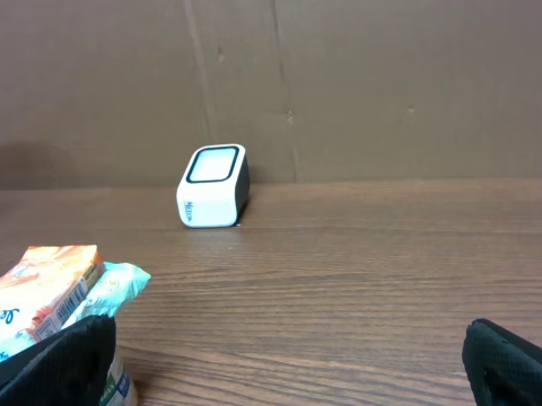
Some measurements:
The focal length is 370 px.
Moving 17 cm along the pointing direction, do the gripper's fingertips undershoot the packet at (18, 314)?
no
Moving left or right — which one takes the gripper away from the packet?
right
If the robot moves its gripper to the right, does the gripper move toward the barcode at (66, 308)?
no
